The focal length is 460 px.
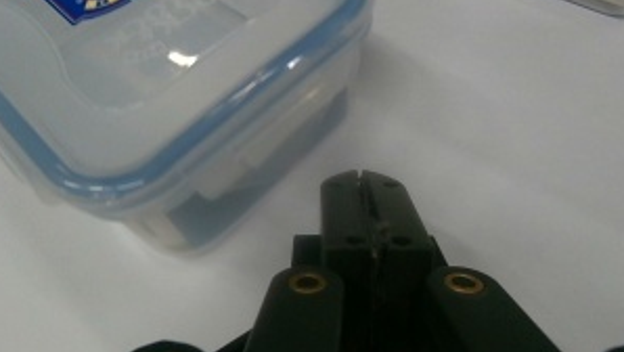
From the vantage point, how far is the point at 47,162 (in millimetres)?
94

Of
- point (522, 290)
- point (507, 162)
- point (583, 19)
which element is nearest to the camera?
point (522, 290)

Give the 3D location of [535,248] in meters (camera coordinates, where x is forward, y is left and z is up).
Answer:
(0.127, -0.063, -0.020)

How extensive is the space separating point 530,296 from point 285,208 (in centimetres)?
7.3

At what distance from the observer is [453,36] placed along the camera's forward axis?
17.0 centimetres

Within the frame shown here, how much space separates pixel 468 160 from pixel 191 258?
0.09 m

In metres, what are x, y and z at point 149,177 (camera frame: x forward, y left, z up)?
(0.091, 0.032, 0.000)

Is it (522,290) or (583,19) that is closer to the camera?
(522,290)

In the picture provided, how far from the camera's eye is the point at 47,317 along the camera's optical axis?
0.421 ft

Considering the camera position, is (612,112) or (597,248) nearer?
(597,248)

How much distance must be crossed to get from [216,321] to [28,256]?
64 millimetres

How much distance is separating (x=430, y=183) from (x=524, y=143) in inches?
1.34

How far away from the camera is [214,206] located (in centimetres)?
14.2

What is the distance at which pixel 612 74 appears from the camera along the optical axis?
6.13 inches

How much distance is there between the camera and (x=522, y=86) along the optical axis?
0.16 metres

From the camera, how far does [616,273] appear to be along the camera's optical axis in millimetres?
122

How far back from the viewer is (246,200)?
5.59 inches

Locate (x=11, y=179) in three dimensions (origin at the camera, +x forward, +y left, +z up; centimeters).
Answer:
(15.3, 10.2, -0.1)

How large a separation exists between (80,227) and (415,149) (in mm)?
109

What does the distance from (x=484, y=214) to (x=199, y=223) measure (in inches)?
3.36

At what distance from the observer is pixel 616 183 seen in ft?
0.44

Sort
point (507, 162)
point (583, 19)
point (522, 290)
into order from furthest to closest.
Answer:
point (583, 19), point (507, 162), point (522, 290)
